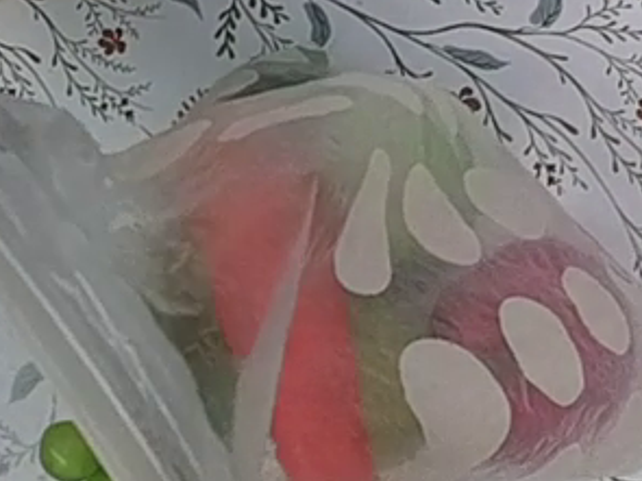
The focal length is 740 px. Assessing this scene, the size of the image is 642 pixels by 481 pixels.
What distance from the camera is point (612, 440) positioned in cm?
29.8

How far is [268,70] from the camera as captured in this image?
32.4cm

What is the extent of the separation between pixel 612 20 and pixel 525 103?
62mm

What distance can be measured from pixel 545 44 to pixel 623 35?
40 millimetres

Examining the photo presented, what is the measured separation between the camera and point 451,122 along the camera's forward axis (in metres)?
0.306

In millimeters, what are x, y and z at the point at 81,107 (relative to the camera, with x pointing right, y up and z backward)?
(-110, 60, -324)

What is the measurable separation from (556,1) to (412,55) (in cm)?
7.5

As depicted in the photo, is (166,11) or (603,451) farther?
(166,11)

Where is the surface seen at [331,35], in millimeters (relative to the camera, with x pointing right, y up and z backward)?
(6, 91, -324)

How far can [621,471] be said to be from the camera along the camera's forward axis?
303mm

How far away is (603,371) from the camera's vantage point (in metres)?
0.281

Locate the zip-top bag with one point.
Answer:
(453,279)

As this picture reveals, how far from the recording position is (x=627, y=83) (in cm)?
31.8

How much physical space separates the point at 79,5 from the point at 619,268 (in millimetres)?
278

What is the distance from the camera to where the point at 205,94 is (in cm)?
32.4

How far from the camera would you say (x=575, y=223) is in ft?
1.022

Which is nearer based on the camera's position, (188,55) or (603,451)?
(603,451)
